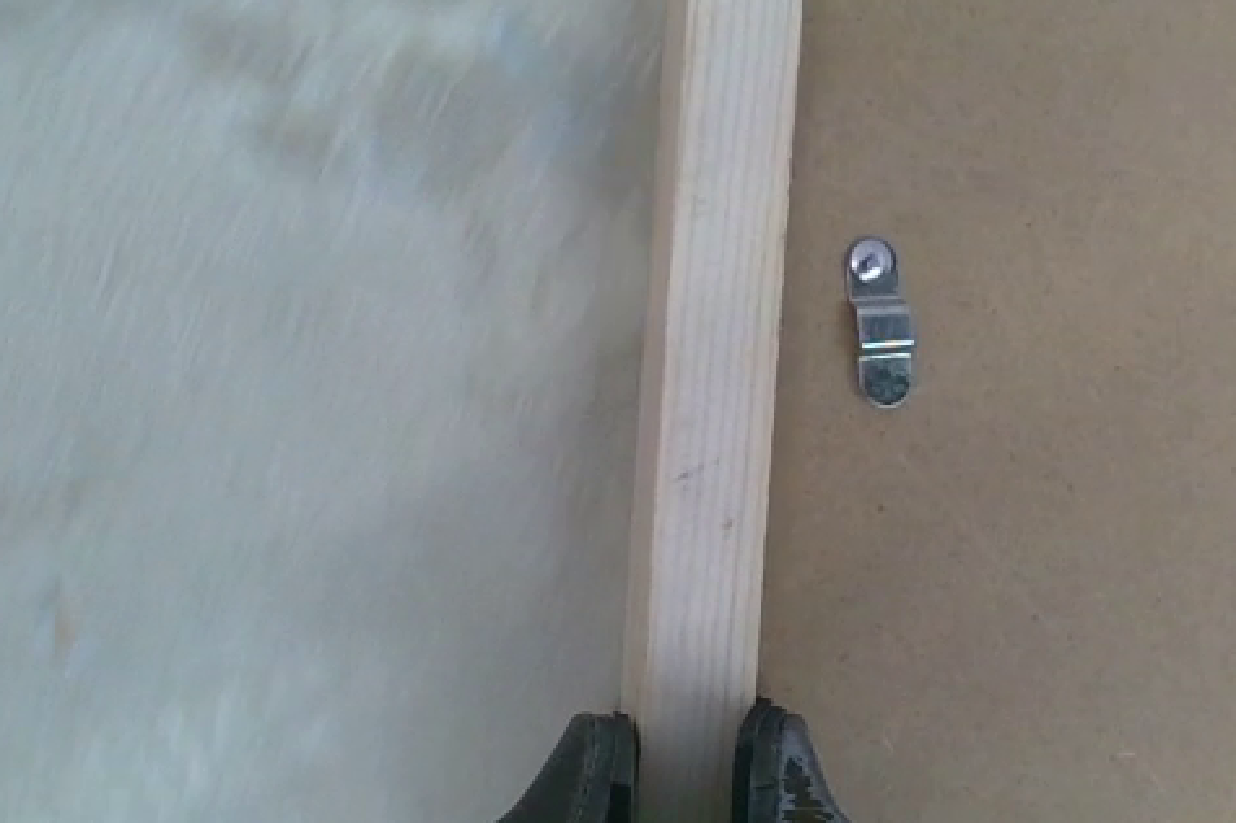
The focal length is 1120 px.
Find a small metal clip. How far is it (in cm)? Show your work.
Location: (873, 266)
Endpoints: (870, 236), (894, 406)
Size in pixels = √((894 − 870)² + (406 − 236)²) = 172 px
Real size ≈ 2.5 cm
Distance from the camera = focal length × real size / size in pixels = 1120 × 2.5 / 172 = 16.3 cm
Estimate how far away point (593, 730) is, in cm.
13.4
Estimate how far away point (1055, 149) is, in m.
0.165
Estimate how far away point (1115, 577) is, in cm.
17.4
